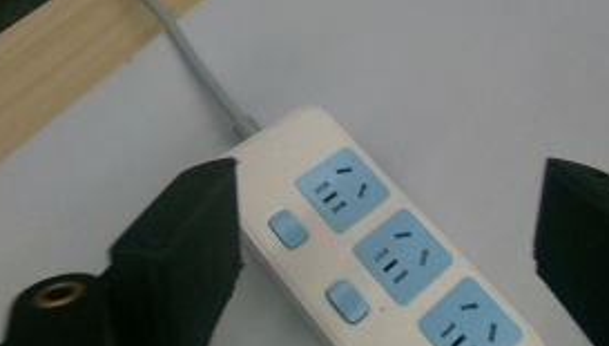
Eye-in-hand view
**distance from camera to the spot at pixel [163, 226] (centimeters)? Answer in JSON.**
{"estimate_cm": 8}

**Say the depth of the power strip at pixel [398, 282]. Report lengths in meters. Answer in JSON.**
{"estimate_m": 0.21}

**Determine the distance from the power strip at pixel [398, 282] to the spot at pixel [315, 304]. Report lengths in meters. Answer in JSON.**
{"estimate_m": 0.04}

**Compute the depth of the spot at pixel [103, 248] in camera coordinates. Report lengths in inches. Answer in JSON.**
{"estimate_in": 10}

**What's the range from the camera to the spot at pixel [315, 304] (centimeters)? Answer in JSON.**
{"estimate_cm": 21}

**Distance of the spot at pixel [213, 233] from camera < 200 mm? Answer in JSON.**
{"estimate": true}

